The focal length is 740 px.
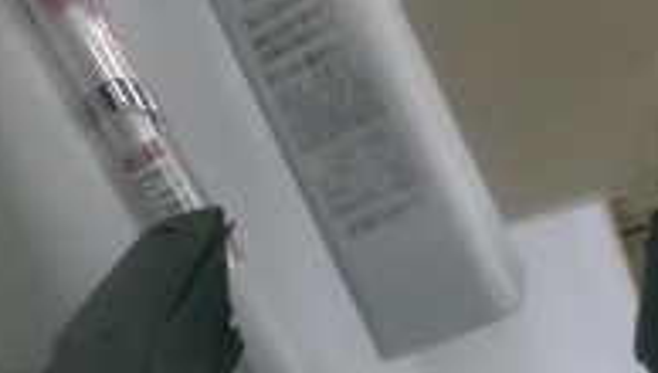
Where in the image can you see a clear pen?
(110, 96)

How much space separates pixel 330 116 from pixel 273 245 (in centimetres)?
9.2

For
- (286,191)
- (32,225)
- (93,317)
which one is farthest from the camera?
(286,191)

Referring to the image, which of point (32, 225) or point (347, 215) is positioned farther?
point (32, 225)

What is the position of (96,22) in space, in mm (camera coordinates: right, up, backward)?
(-43, 31, -142)

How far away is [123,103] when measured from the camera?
0.463ft

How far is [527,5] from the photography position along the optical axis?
20.6 centimetres

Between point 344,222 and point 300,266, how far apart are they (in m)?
0.094

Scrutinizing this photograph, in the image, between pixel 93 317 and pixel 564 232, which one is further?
pixel 564 232

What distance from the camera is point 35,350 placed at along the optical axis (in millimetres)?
121

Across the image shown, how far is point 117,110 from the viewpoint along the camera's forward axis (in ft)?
0.462

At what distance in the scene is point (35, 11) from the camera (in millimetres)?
139

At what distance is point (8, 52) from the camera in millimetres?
136

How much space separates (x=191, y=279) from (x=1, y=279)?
2.18 inches

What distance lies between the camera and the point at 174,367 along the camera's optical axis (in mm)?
73

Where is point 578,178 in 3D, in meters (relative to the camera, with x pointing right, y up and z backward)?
(0.071, 0.002, -0.206)

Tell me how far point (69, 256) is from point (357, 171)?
0.067 m

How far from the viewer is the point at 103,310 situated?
0.244 feet
